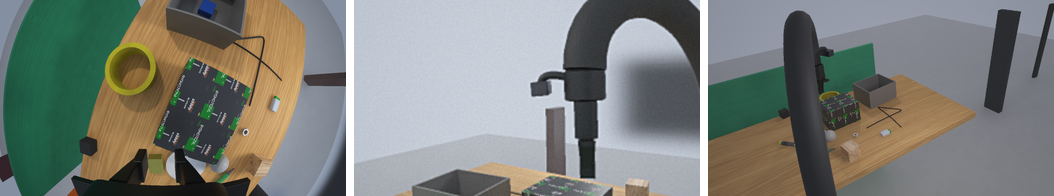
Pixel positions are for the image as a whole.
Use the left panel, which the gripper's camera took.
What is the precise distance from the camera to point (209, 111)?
17.7 cm

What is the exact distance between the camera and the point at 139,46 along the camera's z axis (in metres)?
0.209

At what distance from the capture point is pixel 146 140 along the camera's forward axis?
0.880 feet

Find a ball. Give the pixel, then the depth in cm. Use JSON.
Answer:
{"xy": [220, 165], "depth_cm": 23.2}

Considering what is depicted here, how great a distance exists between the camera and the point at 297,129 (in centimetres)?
124.9

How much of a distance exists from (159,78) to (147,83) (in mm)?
51

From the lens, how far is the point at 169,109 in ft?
0.576

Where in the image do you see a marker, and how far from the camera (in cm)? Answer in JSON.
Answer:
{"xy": [224, 176], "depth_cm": 26.8}

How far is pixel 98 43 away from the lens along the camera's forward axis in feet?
1.871

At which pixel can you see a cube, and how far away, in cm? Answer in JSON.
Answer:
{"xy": [88, 146], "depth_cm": 23.4}

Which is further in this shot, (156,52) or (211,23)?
(156,52)

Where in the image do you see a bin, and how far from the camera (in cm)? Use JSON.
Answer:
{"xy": [205, 27], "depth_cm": 19.7}

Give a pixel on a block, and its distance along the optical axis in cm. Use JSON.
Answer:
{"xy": [155, 163], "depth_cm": 24.6}

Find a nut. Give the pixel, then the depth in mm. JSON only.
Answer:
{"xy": [246, 132], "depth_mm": 269}

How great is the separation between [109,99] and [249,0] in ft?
1.495

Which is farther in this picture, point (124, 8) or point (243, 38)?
point (124, 8)

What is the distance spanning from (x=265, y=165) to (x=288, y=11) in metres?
0.503

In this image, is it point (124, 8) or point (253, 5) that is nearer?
point (253, 5)

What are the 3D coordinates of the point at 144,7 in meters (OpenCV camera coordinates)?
(-0.066, -0.213, 0.250)

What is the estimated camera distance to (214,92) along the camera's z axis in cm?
17.6

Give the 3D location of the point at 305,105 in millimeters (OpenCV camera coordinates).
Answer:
(2007, 120, 1234)

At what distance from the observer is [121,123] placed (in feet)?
0.868

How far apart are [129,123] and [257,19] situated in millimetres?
420
